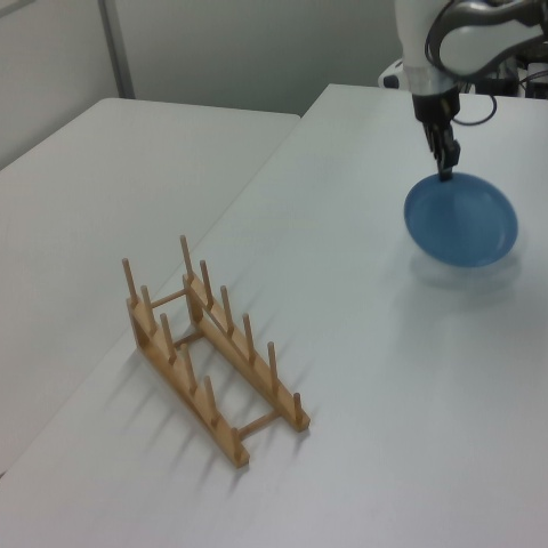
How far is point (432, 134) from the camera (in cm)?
117.4
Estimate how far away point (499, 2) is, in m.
0.98
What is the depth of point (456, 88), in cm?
112.7
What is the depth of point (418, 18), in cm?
103.4
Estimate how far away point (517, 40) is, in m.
0.93
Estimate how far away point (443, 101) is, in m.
1.12
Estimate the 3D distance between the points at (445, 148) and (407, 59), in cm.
15.8
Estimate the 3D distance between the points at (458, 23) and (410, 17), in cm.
11.7
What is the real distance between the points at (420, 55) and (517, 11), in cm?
19.1
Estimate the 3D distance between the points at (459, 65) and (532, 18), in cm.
10.8
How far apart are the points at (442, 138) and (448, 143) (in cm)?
1.5
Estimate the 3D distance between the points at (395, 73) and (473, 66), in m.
0.19
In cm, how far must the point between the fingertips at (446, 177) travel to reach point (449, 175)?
1.9
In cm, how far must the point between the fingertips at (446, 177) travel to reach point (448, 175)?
2.0
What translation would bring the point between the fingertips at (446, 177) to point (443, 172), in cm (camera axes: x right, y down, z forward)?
-1.0, -0.6, -1.8
